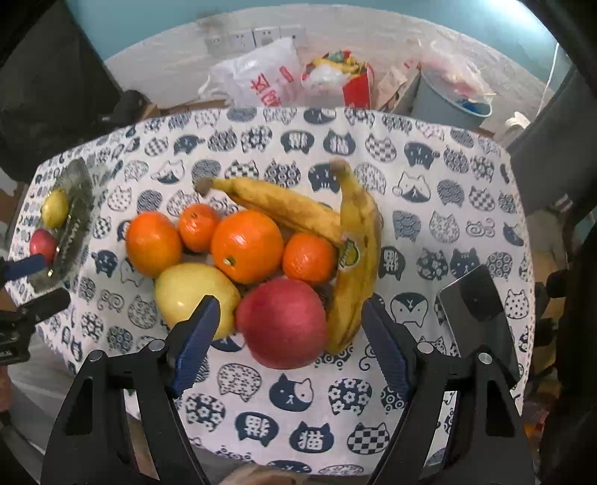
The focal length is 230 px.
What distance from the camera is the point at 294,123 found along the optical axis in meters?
0.254

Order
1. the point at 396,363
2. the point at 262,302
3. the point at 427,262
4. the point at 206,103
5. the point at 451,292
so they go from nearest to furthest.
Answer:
the point at 396,363 < the point at 262,302 < the point at 451,292 < the point at 427,262 < the point at 206,103

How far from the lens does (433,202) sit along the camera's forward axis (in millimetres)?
223

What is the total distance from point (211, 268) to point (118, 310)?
6.12 inches

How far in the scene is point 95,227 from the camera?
232 mm

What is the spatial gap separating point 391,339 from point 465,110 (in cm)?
61.9

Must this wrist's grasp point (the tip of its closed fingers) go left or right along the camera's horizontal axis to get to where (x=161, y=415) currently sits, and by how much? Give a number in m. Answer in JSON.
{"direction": "left", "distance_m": 0.037}

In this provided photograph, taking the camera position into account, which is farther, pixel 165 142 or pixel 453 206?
pixel 165 142

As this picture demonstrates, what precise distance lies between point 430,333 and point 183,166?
34.3 centimetres

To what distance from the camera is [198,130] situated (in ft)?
0.892

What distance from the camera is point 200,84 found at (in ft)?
2.297

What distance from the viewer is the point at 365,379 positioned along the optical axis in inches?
6.95

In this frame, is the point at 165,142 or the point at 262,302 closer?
the point at 262,302

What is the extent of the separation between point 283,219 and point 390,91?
0.628 m

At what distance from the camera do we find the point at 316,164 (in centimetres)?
24.8

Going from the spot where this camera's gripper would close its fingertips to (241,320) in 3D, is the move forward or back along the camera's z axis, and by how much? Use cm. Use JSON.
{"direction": "forward", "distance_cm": 2.9}

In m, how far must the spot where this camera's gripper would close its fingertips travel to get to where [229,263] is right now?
0.073

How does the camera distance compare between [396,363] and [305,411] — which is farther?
[305,411]

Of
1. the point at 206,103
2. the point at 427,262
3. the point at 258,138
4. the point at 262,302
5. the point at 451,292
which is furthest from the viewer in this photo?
the point at 206,103

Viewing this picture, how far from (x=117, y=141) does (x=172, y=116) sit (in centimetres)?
12.7

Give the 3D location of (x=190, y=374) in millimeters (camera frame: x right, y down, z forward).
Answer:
(-38, 52, 73)

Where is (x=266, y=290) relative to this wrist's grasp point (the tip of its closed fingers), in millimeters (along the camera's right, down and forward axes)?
(-16, -2, 30)

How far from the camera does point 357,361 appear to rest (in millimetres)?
185

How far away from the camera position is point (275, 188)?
0.657ft

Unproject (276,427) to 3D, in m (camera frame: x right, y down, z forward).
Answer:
(-0.010, 0.161, 0.152)

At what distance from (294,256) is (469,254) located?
0.194m

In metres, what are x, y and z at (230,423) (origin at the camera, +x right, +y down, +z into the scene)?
(-0.052, 0.165, 0.155)
